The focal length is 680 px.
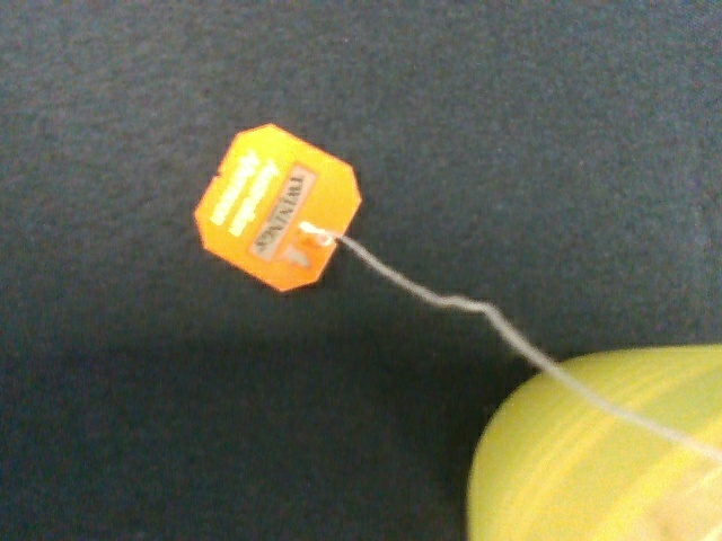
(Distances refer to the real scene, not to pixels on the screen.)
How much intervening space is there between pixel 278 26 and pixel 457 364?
0.251ft

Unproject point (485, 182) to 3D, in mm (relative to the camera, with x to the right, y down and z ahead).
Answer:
(25, -18, 137)

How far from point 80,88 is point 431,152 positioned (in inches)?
2.81

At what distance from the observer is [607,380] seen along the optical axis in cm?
8.8

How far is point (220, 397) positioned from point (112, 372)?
0.073ft

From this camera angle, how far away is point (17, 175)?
140mm

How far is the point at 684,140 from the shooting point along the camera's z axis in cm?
13.5

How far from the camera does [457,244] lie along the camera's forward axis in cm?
13.7

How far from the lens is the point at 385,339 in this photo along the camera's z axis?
137mm

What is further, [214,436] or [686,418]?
[214,436]

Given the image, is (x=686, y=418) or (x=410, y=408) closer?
(x=686, y=418)

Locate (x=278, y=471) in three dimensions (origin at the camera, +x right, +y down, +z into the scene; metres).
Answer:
(-0.017, 0.040, 0.138)

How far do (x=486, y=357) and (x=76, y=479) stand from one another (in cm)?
8.6

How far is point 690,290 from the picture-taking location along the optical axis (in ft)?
0.45

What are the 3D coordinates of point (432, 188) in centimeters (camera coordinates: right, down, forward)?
(1.4, -1.7, 13.7)

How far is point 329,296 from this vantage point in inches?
5.42

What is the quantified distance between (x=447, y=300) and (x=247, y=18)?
69 millimetres

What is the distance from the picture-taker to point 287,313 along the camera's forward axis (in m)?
0.14

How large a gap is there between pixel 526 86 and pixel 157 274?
8.3 cm

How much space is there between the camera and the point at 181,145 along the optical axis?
13.8 cm

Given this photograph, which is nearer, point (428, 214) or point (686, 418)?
point (686, 418)
